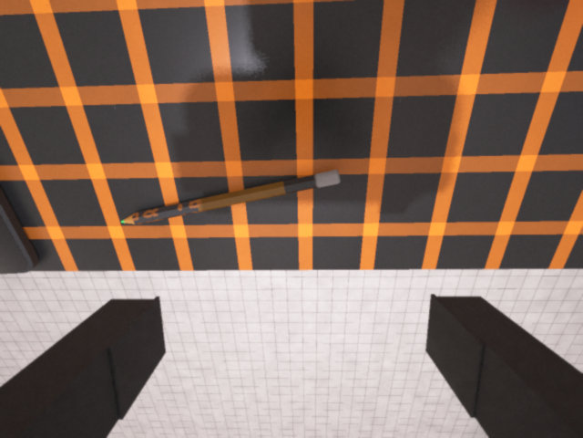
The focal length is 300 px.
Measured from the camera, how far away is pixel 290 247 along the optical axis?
197 millimetres

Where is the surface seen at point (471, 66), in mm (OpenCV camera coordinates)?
(89, -75, 147)

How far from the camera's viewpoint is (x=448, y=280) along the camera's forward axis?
994mm

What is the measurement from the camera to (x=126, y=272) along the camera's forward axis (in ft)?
3.351

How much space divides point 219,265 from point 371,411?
145.1cm

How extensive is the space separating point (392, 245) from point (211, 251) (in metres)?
0.119

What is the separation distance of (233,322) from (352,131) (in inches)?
42.18

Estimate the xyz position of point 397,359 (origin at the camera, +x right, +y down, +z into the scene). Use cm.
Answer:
(41.7, 54.9, 117.0)

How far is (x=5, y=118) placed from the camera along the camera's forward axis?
6.50 inches

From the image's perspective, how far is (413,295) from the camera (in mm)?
1026

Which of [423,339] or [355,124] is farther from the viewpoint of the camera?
[423,339]

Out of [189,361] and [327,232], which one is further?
[189,361]

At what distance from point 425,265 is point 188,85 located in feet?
0.593

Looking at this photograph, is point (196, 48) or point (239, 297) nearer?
point (196, 48)

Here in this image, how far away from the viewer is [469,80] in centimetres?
15.0

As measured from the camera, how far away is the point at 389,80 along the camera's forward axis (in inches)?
5.93

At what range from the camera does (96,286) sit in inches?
41.45

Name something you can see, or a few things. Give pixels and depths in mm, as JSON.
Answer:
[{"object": "pencil", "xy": [235, 197], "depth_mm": 174}]
